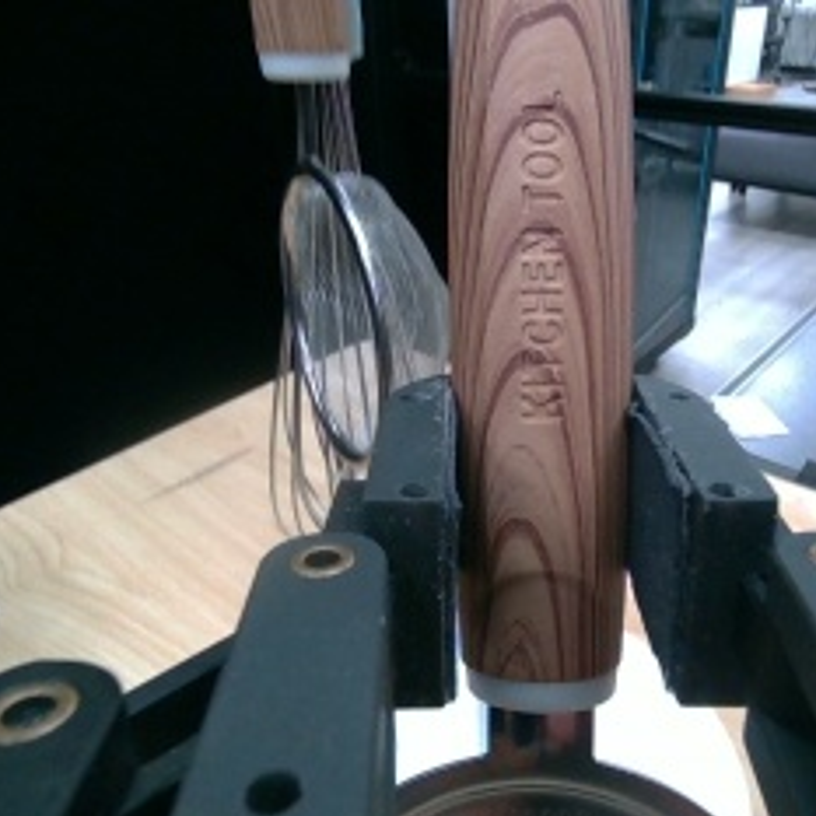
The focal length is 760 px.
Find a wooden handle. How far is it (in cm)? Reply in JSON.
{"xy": [541, 78], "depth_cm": 9.0}
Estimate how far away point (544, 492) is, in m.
0.091
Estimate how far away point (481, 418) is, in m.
0.094
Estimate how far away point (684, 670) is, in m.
0.080
